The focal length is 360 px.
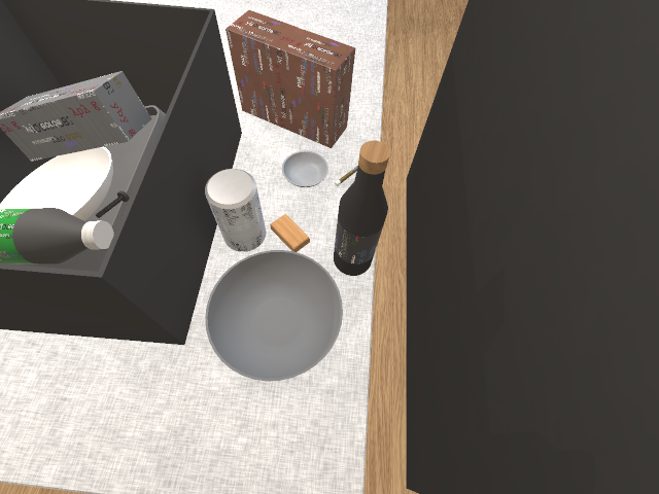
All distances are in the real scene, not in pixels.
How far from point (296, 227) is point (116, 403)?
0.329m

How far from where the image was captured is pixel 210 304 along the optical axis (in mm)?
465

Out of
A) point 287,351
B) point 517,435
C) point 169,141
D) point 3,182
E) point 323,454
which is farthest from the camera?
point 517,435

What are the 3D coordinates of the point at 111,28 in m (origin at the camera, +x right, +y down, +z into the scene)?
(-0.313, -0.314, 0.519)

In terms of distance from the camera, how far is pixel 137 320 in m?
0.399

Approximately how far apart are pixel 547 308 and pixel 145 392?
1.859 feet

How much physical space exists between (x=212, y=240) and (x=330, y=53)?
34.0 centimetres

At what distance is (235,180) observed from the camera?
0.472 m

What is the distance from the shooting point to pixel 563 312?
1.626ft

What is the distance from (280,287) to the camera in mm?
526

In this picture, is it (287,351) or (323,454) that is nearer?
(323,454)

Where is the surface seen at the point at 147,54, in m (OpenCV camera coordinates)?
(-0.277, -0.294, 0.550)

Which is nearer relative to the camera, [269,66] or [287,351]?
[287,351]

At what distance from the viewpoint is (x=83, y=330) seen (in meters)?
0.459

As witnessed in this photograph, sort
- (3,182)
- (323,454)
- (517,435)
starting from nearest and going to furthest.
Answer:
1. (323,454)
2. (3,182)
3. (517,435)

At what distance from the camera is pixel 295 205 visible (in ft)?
1.988

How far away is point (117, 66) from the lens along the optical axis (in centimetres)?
57.3

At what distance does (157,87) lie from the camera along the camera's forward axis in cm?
60.3

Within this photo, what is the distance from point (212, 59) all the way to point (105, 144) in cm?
18.8

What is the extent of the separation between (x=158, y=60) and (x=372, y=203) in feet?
1.385

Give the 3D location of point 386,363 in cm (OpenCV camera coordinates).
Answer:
(21.9, 44.8, 138.4)

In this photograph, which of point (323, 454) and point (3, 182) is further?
point (3, 182)

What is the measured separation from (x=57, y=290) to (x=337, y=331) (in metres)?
0.294
